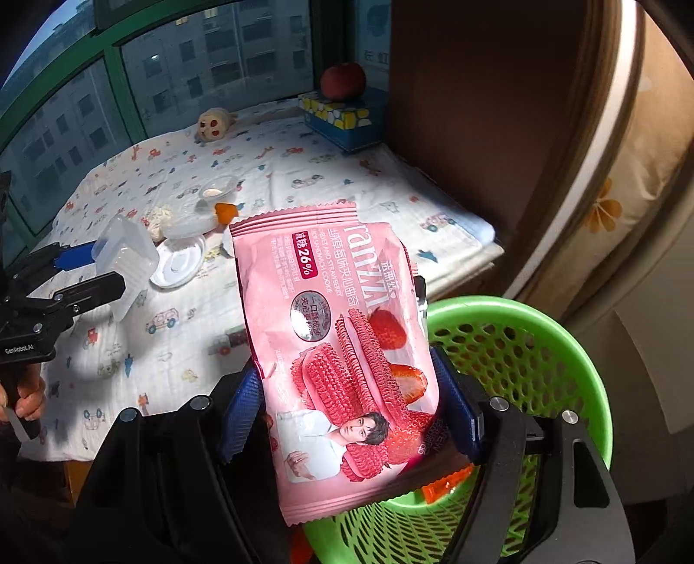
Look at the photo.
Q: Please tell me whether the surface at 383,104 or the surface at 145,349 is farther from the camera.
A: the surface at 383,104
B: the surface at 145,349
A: A: the surface at 383,104
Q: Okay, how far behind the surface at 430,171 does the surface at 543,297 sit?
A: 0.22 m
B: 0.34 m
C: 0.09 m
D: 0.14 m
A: A: 0.22 m
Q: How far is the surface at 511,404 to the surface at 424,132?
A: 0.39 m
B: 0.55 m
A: A: 0.39 m
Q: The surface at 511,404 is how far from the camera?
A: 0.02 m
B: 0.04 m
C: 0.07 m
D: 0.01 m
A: C: 0.07 m
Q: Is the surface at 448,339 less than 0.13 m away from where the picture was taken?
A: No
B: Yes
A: A: No
